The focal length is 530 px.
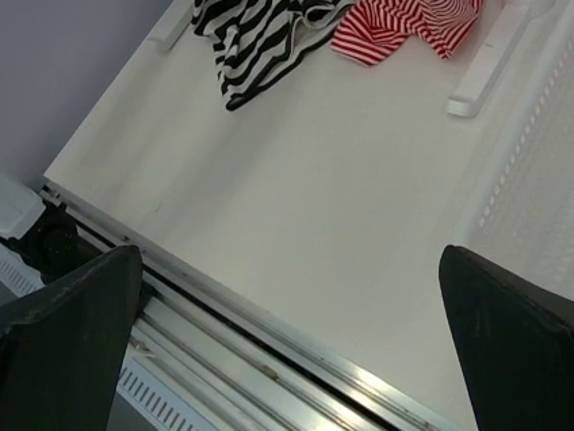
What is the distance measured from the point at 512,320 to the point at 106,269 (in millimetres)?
88

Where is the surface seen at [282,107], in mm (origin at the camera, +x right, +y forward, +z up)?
(-6, 712, 146)

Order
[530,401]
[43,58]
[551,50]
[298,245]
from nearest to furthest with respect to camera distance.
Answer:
[530,401] < [551,50] < [298,245] < [43,58]

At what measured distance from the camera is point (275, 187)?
0.66 metres

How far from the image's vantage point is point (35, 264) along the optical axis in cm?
61.8

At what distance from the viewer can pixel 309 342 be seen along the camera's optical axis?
0.55 metres

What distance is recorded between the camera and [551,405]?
87mm

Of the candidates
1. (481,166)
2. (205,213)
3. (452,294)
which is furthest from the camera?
(205,213)

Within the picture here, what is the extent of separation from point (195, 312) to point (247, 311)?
0.07 m

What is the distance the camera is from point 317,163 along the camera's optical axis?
645mm

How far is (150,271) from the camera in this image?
27.48 inches

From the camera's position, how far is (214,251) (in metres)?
0.66

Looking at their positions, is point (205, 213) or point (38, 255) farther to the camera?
point (205, 213)

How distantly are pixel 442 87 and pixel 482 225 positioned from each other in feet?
0.79

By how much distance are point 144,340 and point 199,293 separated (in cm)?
8.8

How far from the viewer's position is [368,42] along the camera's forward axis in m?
0.67

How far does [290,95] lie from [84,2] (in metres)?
0.43

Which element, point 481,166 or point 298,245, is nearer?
point 481,166

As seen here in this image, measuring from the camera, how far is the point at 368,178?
60.4cm

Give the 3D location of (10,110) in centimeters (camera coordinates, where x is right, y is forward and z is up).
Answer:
(-44.8, 85.0, 17.0)

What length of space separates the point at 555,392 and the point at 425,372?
42.8 cm

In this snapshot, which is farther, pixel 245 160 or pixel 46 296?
pixel 245 160

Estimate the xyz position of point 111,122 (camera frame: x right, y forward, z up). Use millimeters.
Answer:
(-289, 871, 154)
